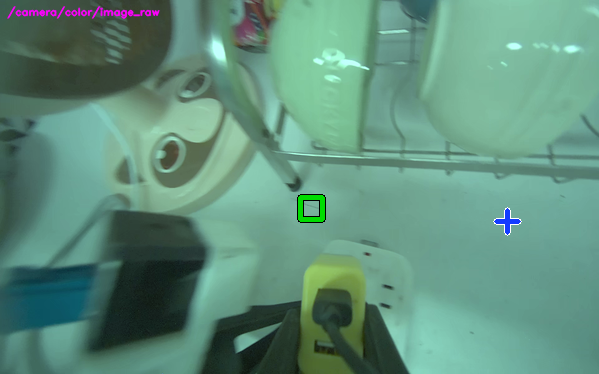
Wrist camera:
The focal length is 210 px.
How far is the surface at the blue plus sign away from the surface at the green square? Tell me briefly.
Roughly 17.0 cm.
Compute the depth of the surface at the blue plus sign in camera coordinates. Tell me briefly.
Looks like 17.9 cm.
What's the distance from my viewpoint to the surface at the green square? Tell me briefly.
Close to 21.3 cm.
